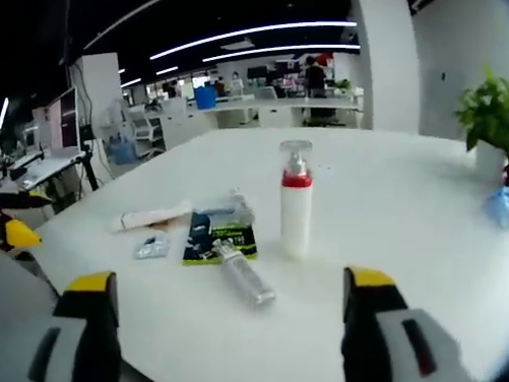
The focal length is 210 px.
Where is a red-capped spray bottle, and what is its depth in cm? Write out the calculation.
Pixel: (296, 152)
Endpoints: (281, 200), (311, 200)
Apparent size = 311 - 281 = 30 px
Physical size ≈ 3.6 cm
Depth = focal length × physical size / apparent size = 210 × 3.6 / 30 = 25.2 cm
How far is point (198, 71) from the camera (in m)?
5.273
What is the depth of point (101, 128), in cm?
393.6
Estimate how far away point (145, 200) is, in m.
0.528
